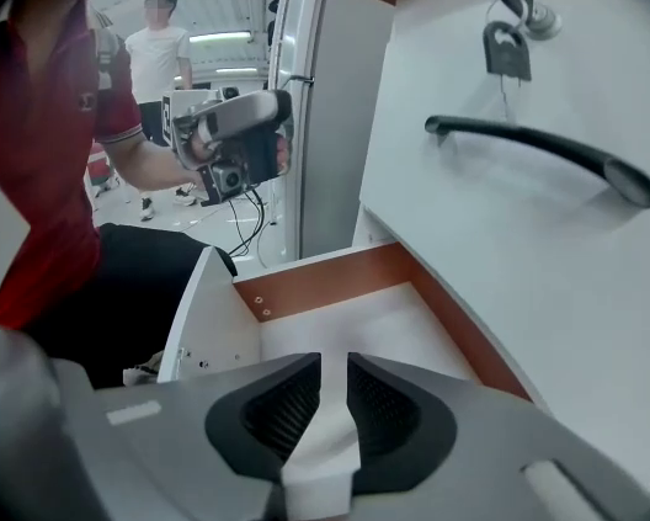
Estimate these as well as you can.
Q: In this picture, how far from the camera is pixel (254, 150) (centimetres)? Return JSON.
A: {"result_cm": 18.0}
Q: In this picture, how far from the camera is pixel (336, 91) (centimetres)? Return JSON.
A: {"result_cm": 41.2}
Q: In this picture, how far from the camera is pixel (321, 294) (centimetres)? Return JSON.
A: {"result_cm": 26.6}
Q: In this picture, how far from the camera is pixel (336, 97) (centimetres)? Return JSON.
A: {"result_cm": 42.2}
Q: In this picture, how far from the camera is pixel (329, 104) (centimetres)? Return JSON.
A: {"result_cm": 42.8}
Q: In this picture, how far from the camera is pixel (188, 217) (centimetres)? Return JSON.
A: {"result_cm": 116.7}
